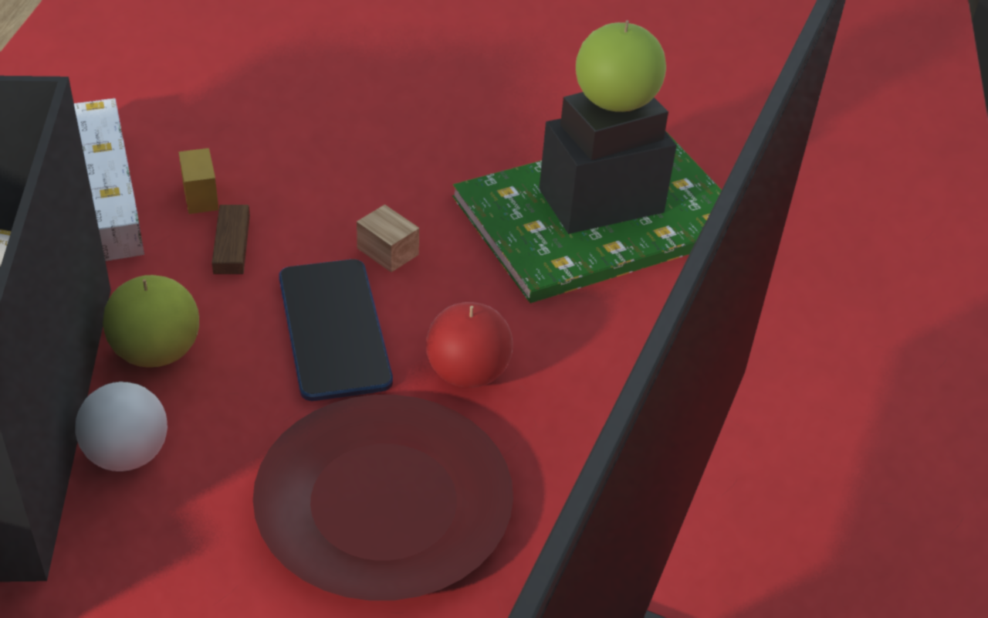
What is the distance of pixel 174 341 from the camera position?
1.06 meters

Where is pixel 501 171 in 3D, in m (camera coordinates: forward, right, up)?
(1.303, 0.007, 0.135)

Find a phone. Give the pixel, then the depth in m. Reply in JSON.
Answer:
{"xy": [334, 330], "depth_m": 1.121}

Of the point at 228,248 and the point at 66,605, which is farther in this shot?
the point at 228,248

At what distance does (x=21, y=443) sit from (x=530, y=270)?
474 millimetres

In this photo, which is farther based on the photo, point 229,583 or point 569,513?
point 229,583

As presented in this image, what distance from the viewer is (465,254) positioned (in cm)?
121.2

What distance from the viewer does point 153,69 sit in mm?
1394

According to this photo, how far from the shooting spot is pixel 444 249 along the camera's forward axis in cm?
121.5

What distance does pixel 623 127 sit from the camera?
3.799ft

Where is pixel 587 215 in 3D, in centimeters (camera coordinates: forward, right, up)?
(120.8, 8.4, 8.5)

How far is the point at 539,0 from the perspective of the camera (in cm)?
153.5

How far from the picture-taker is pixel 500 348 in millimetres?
1059

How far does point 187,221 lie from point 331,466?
326 millimetres

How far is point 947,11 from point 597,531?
49.47 inches

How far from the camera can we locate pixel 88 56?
140.5 cm

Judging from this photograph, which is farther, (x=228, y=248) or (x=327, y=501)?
(x=228, y=248)

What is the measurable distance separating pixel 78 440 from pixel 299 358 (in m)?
0.19

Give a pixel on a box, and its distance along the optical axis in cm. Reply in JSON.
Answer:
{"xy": [109, 178], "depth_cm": 120.1}
